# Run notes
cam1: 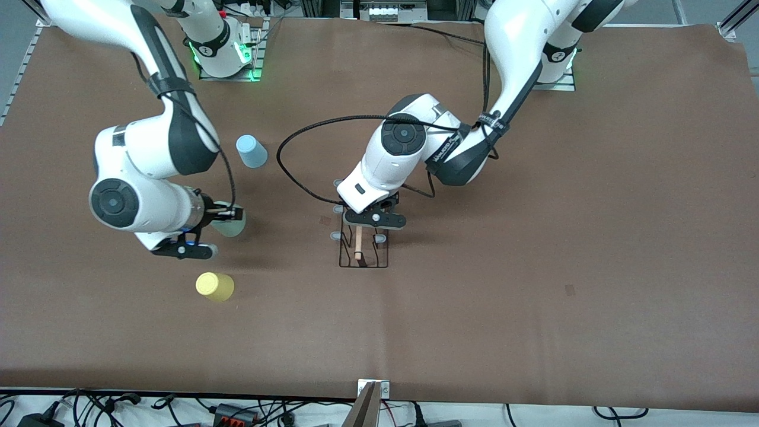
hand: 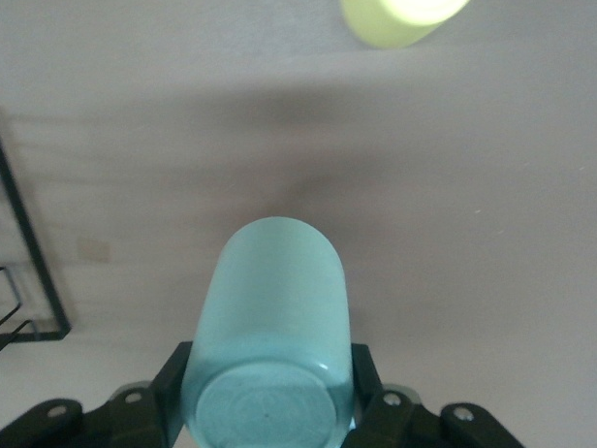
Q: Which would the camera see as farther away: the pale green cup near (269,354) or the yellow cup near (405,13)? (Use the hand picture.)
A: The yellow cup
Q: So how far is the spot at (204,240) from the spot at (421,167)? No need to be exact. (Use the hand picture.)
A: 20 centimeters
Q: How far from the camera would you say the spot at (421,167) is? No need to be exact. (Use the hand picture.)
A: 32 centimeters
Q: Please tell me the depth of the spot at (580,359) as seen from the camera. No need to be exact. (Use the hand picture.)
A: 40 centimeters
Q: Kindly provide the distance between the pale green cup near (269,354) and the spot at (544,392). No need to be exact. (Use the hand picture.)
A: 45 centimeters
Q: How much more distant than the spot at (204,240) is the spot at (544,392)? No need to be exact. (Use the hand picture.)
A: 8 centimeters
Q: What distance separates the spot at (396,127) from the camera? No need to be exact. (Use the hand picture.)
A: 30 centimeters
